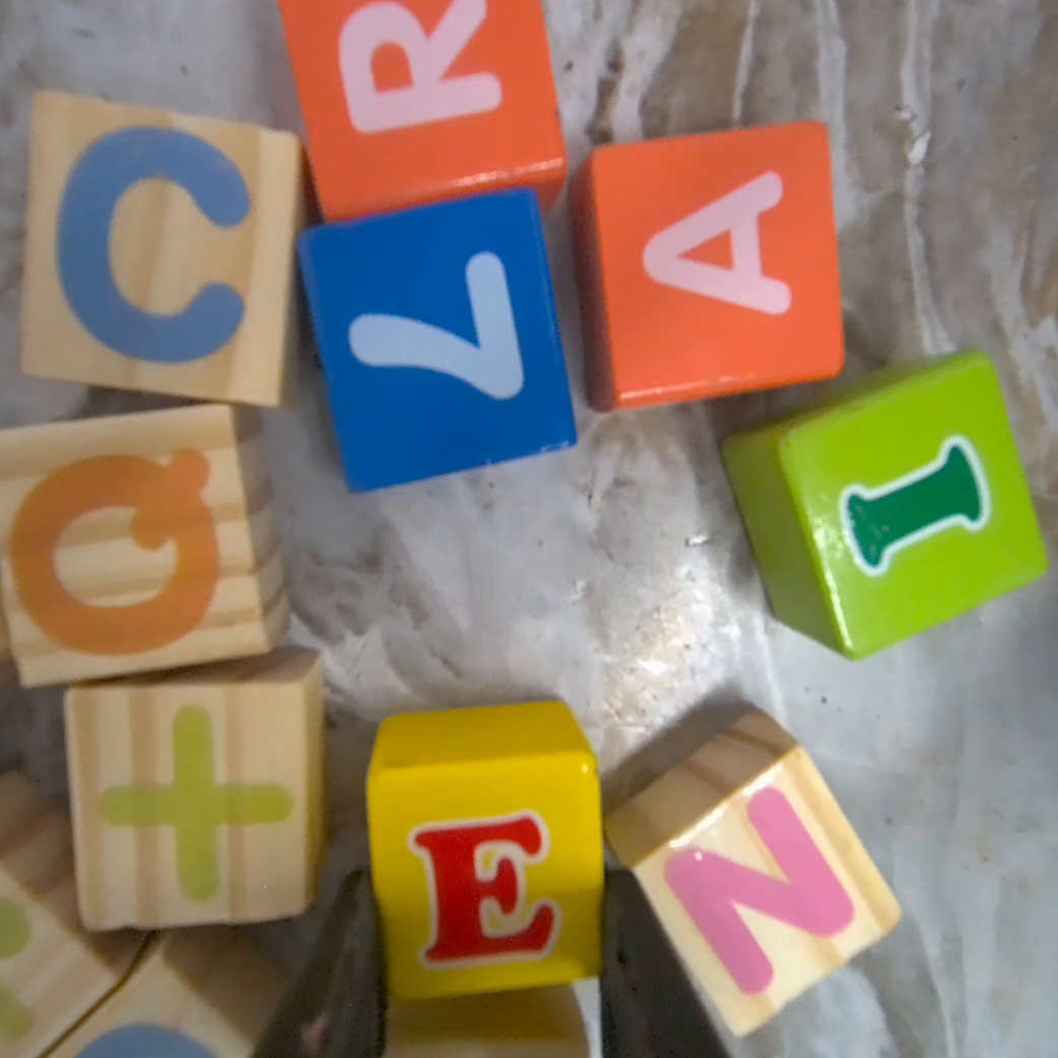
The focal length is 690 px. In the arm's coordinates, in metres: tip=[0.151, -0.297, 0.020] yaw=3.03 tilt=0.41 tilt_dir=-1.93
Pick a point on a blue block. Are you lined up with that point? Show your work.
Blue block: at (434, 318)
Where the gripper would land: (502, 907)
Offset right in the picture ≈ -0.008 m
Offset up in the picture ≈ 0.073 m
Picture right, in the arm's axes = (cos(yaw), sin(yaw)) = (cos(3.03), sin(3.03)) = (-0.994, 0.111)
Picture up, in the arm's axes = (-sin(yaw), cos(yaw)) = (-0.111, -0.994)
Move = offset right · picture right + offset up · picture up = -0.008 · (-0.994, 0.111) + 0.073 · (-0.111, -0.994) = (0.000, -0.073) m
New position = tip + move = (0.151, -0.297) + (0.000, -0.073) = (0.151, -0.370) m
Distance to move = √(0.000² + (-0.073)²) = 0.073 m
Lined up (within 0.02 m)? 0.073 ≥ 0.02, so no
